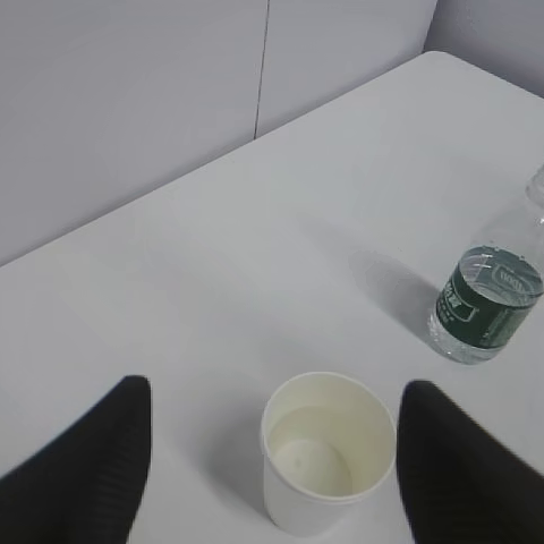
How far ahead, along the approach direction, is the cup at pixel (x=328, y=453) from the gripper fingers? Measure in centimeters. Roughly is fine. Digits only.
20
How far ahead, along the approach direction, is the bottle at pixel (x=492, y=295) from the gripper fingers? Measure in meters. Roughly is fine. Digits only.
0.26
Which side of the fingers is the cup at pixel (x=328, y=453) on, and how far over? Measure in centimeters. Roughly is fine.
right 3
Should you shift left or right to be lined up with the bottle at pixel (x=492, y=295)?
right
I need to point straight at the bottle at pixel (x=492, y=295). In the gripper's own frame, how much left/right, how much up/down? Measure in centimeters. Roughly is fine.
right 15 and down 10
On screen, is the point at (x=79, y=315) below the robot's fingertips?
no
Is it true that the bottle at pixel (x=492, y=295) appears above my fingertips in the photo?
yes
